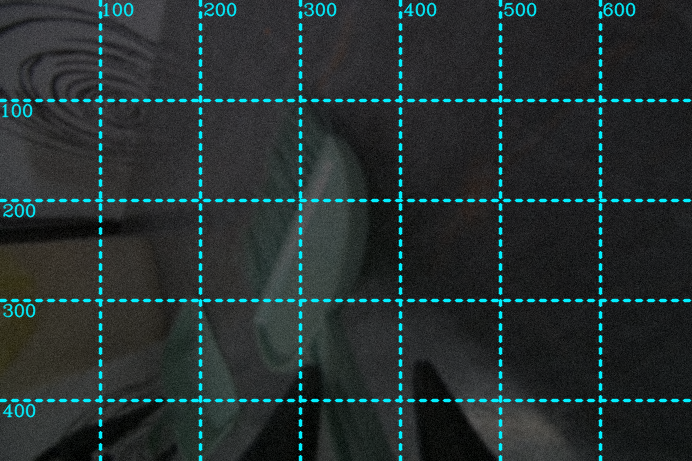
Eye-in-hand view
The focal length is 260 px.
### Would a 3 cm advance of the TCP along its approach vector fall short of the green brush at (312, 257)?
Yes

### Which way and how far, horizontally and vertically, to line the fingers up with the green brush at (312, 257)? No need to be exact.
Left by 3 cm; up by 1 cm

